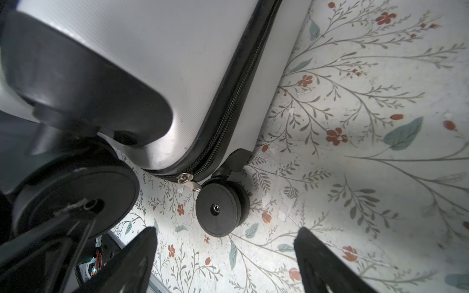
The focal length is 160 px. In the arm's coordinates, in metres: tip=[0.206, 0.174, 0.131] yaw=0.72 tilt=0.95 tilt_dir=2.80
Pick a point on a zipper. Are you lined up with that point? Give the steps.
Zipper: at (193, 171)
Going straight down, the gripper lands at: (283, 218)
Gap right in the image ≈ -0.040 m
Gap up in the image ≈ 0.041 m
Image right, in the arm's axes = (cos(yaw), sin(yaw)) = (cos(0.72), sin(0.72)) = (0.752, 0.659)
Image up, in the arm's axes = (-sin(yaw), cos(yaw)) = (-0.659, 0.752)
Move = gap right * image right + gap up * image up = -0.040 * (0.752, 0.659) + 0.041 * (-0.659, 0.752) = (-0.057, 0.004) m
Goal = tip + move = (0.206, 0.174) + (-0.057, 0.004) = (0.149, 0.178) m
Length of the move = sqrt((-0.057)^2 + 0.004^2) = 0.057 m
Lined up (within 0.02 m)? 0.057 >= 0.02, so no
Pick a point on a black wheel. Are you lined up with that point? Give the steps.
Black wheel: at (222, 203)
Going straight down, the gripper lands at: (283, 218)
Gap right in the image ≈ -0.055 m
Gap up in the image ≈ 0.016 m
Image right, in the arm's axes = (cos(yaw), sin(yaw)) = (cos(0.72), sin(0.72)) = (0.752, 0.659)
Image up, in the arm's axes = (-sin(yaw), cos(yaw)) = (-0.659, 0.752)
Move = gap right * image right + gap up * image up = -0.055 * (0.752, 0.659) + 0.016 * (-0.659, 0.752) = (-0.052, -0.024) m
Goal = tip + move = (0.206, 0.174) + (-0.052, -0.024) = (0.154, 0.150) m
Length of the move = sqrt((-0.052)^2 + (-0.024)^2) = 0.057 m
Lined up (within 0.02 m)? 0.057 >= 0.02, so no
